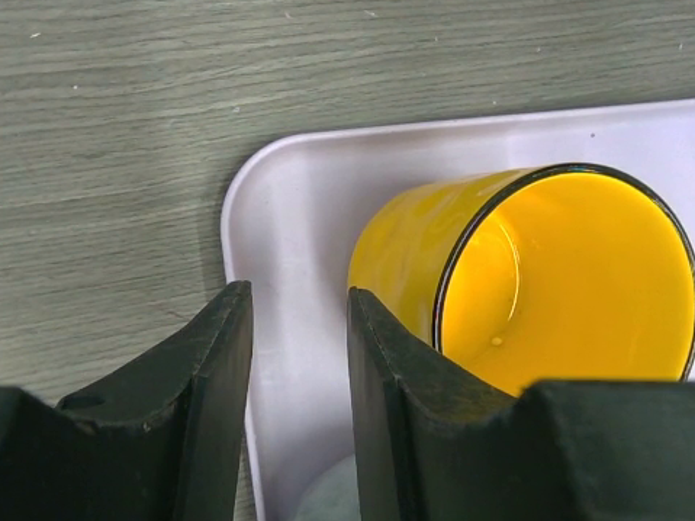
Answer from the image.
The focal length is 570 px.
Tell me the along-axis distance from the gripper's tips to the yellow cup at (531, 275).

About 5.3 cm.

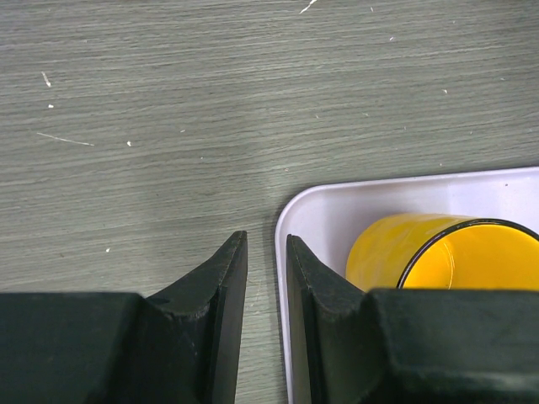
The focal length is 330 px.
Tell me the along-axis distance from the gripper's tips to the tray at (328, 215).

About 5.7 cm.

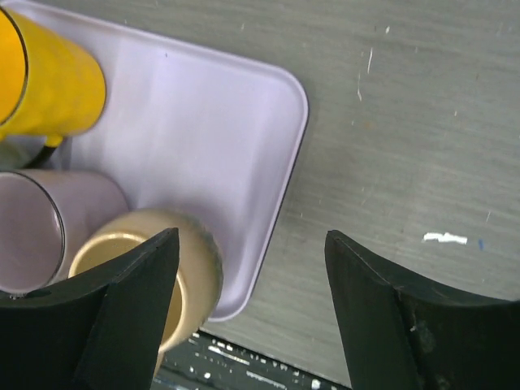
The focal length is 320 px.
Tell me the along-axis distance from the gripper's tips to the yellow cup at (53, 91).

About 12.1 cm.

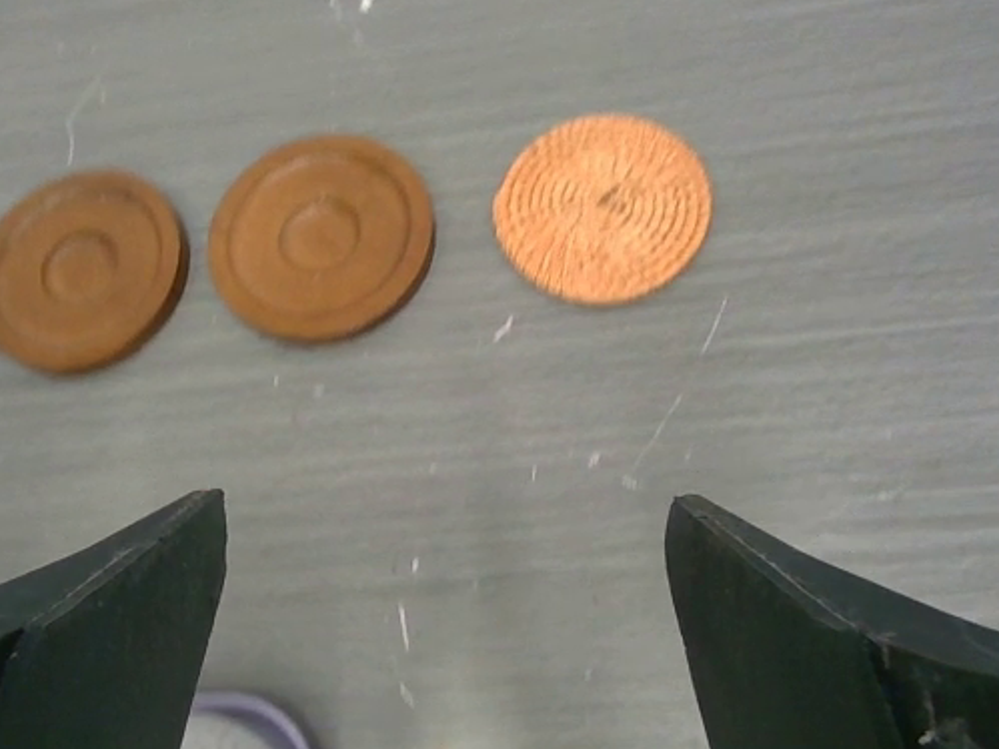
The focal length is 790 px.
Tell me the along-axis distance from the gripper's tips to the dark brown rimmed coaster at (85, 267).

About 22.3 cm.

